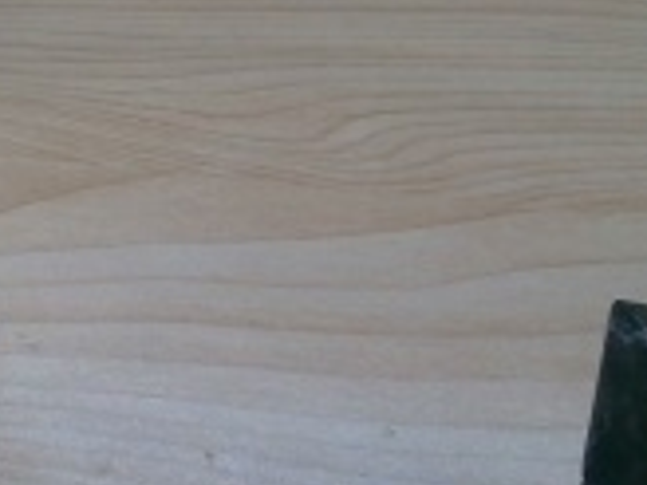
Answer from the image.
depth at pixel [589, 61]: 23.0 centimetres
estimated depth of pixel [270, 61]: 23.3 centimetres
pixel [593, 321] observed depth: 17.5 centimetres
larger camera distance pixel [408, 230] or pixel [65, 104]: pixel [65, 104]
camera range to pixel [475, 305]: 17.7 centimetres
true distance pixel [270, 61] to pixel [510, 455]: 12.6 centimetres
measured depth of pixel [510, 455]: 15.4 centimetres
